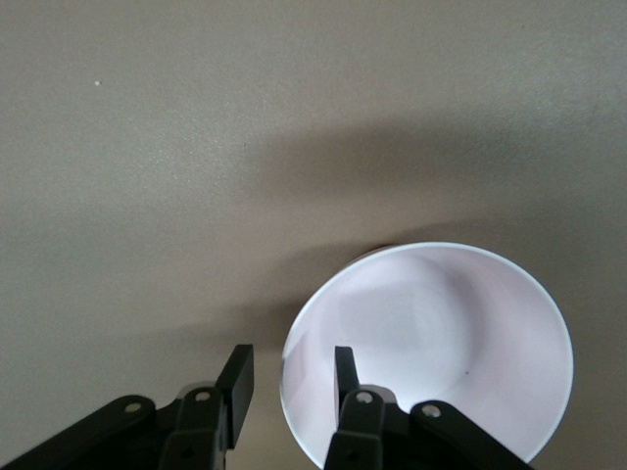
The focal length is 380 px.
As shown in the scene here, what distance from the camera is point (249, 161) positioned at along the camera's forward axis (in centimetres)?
18.1

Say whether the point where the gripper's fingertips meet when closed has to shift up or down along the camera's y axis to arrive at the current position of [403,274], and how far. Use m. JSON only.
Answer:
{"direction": "up", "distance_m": 0.045}

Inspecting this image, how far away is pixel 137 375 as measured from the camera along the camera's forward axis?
20.4cm

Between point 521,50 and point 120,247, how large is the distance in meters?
0.212

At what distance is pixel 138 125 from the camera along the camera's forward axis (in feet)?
0.584

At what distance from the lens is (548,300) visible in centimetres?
15.0

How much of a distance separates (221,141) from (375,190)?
0.251 feet

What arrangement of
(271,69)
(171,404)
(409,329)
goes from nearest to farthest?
(171,404)
(271,69)
(409,329)

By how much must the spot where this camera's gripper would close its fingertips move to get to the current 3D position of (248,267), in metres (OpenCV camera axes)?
(-0.024, -0.048, 0.027)

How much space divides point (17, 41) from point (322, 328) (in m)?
0.195

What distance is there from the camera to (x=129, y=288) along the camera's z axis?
0.194 metres

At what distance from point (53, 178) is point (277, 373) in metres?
0.149

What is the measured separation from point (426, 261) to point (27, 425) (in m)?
0.235

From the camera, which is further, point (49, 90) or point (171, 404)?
point (49, 90)

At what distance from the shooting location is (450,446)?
3.73 inches

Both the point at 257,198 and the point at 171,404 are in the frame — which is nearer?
the point at 171,404

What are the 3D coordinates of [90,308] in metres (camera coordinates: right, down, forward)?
(-0.118, 0.036, 0.196)

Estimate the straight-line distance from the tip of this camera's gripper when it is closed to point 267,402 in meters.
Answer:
0.052

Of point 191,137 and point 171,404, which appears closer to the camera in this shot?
point 171,404

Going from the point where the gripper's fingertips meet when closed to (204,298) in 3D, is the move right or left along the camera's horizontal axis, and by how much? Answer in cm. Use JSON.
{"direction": "left", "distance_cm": 4.7}

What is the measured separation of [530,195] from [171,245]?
178mm

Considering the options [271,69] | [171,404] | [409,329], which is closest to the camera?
[171,404]

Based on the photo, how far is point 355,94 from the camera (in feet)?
0.572

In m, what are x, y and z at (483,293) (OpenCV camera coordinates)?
(0.080, 0.026, 0.181)

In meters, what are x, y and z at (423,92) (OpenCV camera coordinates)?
(0.049, -0.067, 0.174)

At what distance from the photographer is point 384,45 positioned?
0.170 meters

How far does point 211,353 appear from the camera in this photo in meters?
0.201
